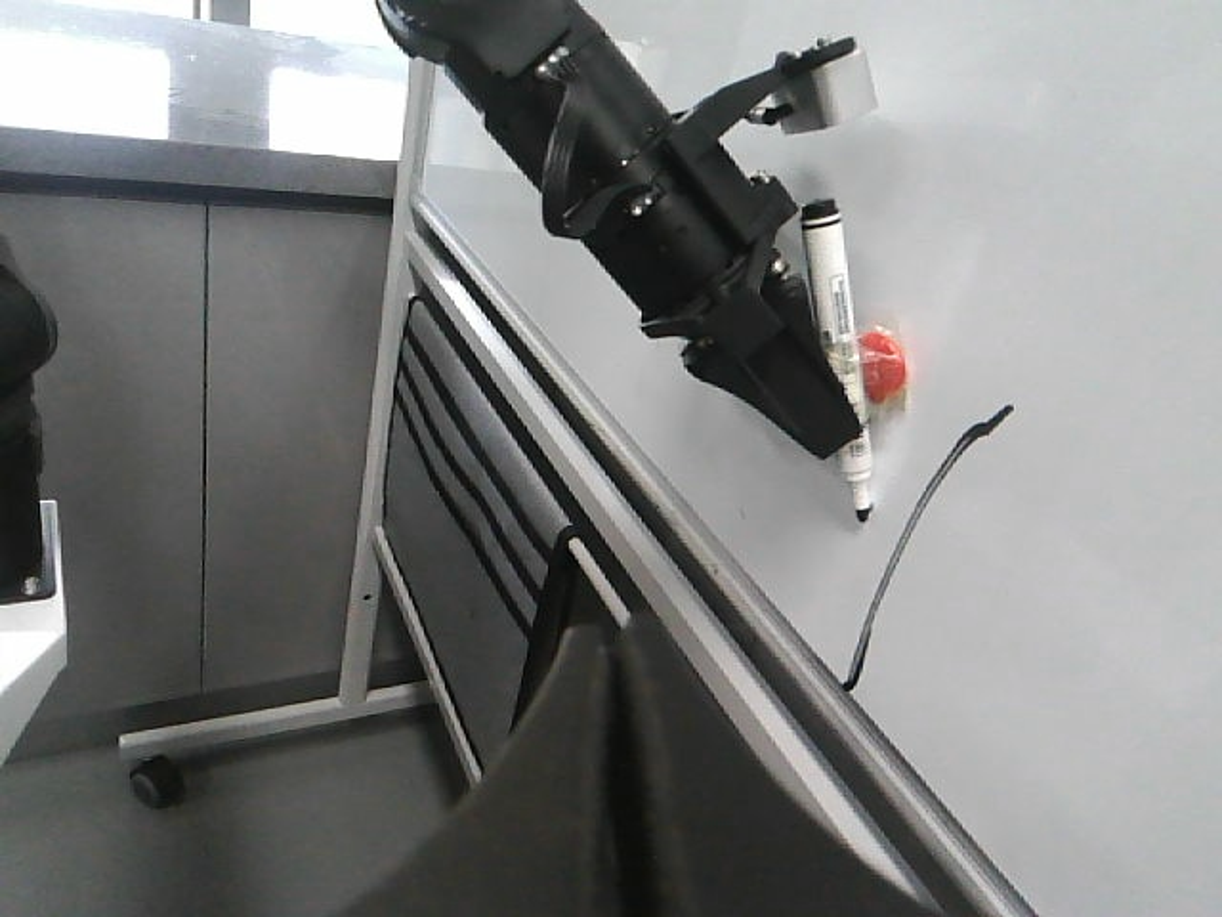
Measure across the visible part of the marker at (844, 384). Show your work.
Physical span: about 13.5 cm
Opposite edges: (818, 201), (864, 520)
Span in the image = sqrt((864 - 818)^2 + (520 - 201)^2) = 322 px
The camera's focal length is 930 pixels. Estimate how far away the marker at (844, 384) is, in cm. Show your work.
Depth = focal length * physical span / span in the image = 930 * 13.5 / 322 = 39.0 cm
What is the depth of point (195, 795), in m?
1.26
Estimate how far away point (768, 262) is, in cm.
33.8
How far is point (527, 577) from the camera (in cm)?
73.0
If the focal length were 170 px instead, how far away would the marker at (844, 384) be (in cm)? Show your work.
Depth = focal length * physical span / span in the image = 170 * 13.5 / 322 = 7.1 cm
